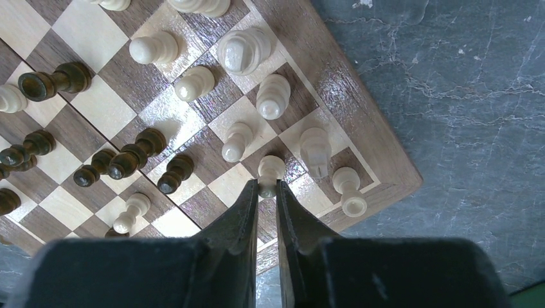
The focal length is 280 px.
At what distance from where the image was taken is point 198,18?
14.1cm

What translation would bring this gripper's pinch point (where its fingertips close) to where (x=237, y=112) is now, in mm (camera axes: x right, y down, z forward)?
(-18, -42, 12)

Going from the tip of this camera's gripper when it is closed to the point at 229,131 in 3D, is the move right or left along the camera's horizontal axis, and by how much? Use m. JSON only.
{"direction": "left", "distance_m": 0.023}

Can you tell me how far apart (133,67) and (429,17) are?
169mm

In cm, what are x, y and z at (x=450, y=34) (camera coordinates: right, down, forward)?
(10.3, -7.0, 15.8)

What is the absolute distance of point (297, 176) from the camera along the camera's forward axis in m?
0.176

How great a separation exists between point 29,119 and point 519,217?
0.348m

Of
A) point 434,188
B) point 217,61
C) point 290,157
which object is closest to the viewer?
point 217,61

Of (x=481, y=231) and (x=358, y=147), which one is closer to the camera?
(x=358, y=147)

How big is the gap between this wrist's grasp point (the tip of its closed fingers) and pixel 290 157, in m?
0.030

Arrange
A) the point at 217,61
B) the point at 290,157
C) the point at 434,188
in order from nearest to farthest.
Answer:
1. the point at 217,61
2. the point at 290,157
3. the point at 434,188

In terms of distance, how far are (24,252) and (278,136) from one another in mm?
281

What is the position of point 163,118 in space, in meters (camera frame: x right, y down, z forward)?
(-0.065, -0.022, 0.166)

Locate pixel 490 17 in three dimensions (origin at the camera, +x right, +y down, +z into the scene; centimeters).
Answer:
(12.2, -7.7, 15.3)

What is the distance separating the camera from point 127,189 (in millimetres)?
191

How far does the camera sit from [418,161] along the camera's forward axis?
19.3 centimetres

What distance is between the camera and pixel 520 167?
0.622 ft

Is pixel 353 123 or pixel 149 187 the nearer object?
pixel 353 123

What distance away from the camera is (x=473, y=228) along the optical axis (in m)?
0.214

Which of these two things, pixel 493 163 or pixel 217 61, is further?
pixel 493 163

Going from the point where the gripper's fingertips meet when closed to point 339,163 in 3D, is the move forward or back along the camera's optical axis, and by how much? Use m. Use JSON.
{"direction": "forward", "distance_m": 0.022}

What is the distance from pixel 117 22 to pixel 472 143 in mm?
229

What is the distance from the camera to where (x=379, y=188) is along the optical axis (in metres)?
0.177

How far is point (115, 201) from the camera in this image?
7.72 inches

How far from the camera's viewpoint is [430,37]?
0.523 ft

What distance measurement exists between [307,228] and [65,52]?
0.164 meters

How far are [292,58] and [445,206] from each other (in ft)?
0.531
